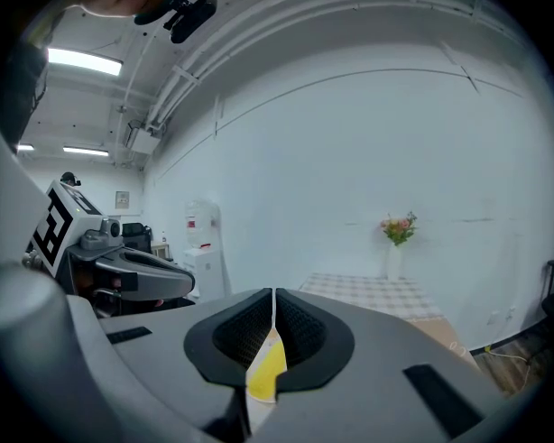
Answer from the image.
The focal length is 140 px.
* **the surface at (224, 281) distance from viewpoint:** 1290 mm
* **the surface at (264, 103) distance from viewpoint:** 993 mm
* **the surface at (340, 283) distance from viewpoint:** 643 mm
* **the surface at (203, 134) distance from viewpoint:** 1470 mm
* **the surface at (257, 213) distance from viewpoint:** 1051 mm
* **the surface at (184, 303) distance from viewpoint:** 891 mm
